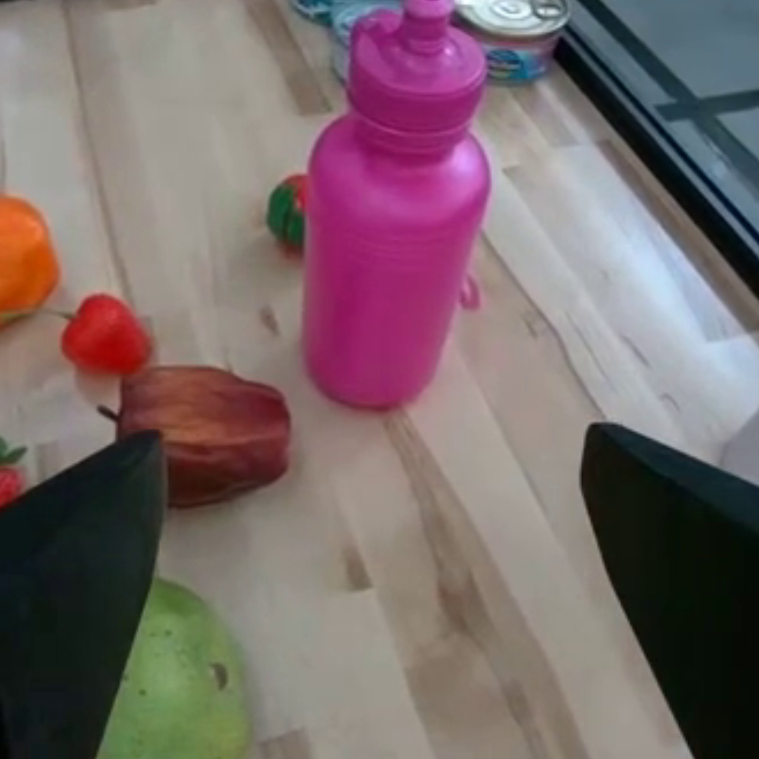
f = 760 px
Q: How far ahead of the fingertips, along the gripper's axis, is the green pear at (178, 716)?
A: Measured along the approach axis, the fingertips are short of the green pear at (178, 716) by 0.081 m.
Q: left or right of the gripper, the bottle at (400, 164)?
A: Relative to my fingers, the bottle at (400, 164) is on my right.
Q: how far till the fingertips are even with the bottle at (400, 164)
A: The along-axis distance from the fingertips to the bottle at (400, 164) works out to 0.176 m.
Q: In the image from the wrist camera, what shift lines the gripper up on the green pear at (178, 716)?
A: To aim the arm at the green pear at (178, 716), jog it 0.055 m left and 0.135 m down.
Q: How much should the hand move up or down, in its own frame, to line up with the bottle at (400, 164)?
A: The up/down move of the end effector in its own frame that lines it up with the bottle at (400, 164) is 0.020 m up.
